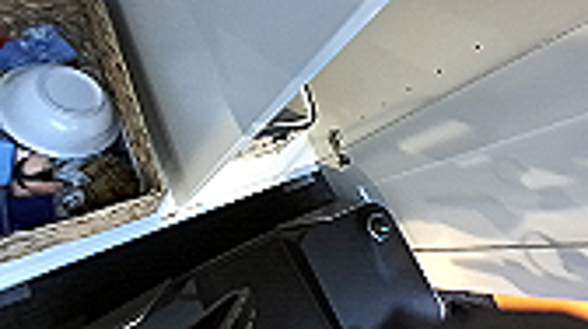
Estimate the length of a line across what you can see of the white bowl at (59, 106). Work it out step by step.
Physical size ≈ 14.9 cm
Edge pixels: (59, 68), (59, 155)
Size in pixels = 155 − 68 = 87 px
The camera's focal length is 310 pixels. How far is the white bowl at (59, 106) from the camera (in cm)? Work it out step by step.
Distance = focal length × physical size / size in pixels = 310 × 14.9 / 87 = 53.1 cm
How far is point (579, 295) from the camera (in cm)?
49.1
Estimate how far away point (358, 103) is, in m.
0.683
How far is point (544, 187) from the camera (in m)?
0.470
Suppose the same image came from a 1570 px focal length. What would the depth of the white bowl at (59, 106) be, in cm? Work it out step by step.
Distance = focal length × physical size / size in pixels = 1570 × 14.9 / 87 = 268.9 cm
